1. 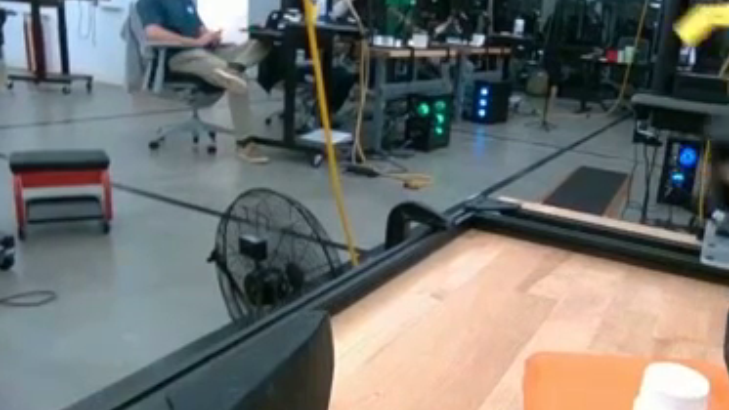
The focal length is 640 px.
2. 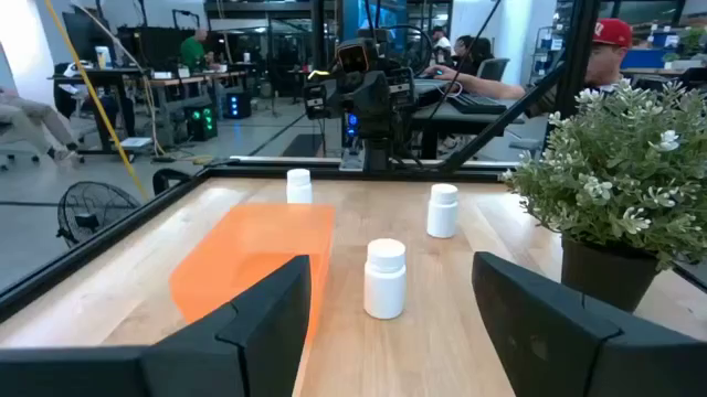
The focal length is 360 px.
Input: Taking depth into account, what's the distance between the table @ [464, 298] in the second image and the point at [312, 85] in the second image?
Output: 0.40 metres
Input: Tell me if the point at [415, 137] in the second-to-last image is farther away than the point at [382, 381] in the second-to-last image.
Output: yes
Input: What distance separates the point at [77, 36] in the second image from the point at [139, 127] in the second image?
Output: 1.00 metres
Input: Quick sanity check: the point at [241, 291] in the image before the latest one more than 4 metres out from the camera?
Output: no
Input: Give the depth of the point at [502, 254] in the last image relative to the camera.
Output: 0.46 metres
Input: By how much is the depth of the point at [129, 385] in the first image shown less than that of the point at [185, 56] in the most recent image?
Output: 3.55 metres
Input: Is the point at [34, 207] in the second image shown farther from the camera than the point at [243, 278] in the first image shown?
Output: yes
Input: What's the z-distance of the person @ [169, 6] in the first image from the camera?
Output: 4.85 metres
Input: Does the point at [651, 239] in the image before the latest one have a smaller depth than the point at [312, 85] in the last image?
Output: no
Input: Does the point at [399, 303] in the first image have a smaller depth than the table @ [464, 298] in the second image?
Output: no
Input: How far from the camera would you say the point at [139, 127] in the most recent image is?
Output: 4.07 metres
